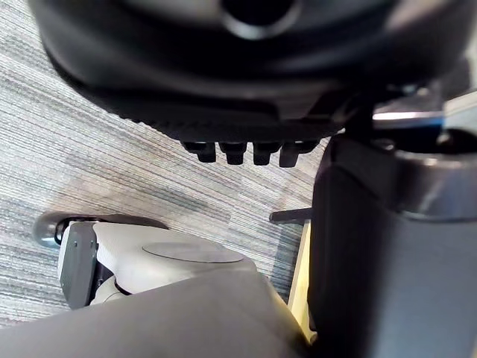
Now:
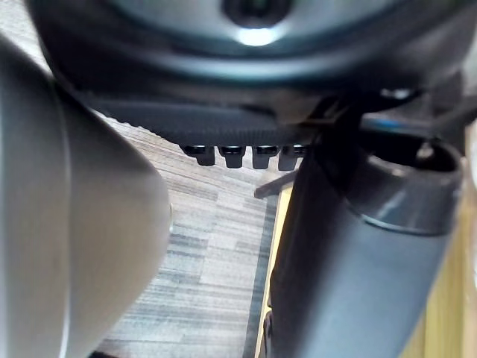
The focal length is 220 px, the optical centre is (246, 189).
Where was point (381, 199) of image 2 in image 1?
moved
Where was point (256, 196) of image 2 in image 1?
[271, 221]
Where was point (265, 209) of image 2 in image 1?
[279, 237]
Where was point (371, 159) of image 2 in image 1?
moved
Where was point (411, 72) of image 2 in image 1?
on the gripper
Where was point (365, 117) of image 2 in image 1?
moved
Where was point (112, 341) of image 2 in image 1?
out of view
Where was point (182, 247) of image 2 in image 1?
hidden
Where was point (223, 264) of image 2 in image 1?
hidden
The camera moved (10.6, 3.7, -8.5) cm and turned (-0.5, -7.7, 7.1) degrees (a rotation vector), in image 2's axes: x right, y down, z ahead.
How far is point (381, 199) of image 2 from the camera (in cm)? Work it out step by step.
Match in image 1: it moved, so can't triangulate
Estimated depth ≈ 4.5 cm
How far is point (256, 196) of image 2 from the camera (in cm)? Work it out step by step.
Match in image 1: (271, 221)
Lens distortion: small
Without the rotation = (271, 221) rotated by (0.5, 7.7, -7.1) degrees = (305, 215)
Disparity in x = 305 - 256 = 49 px
Pixels from centre = 305 - 246 = 59 px
Depth = (focal length × move right - pixels from centre × move ahead) / disparity = (220 × 10.6 - 59 × (-8.5)) / 49 = (2332 - (-501.5)) / 49 = 2833.5 / 49 = 57.8 cm
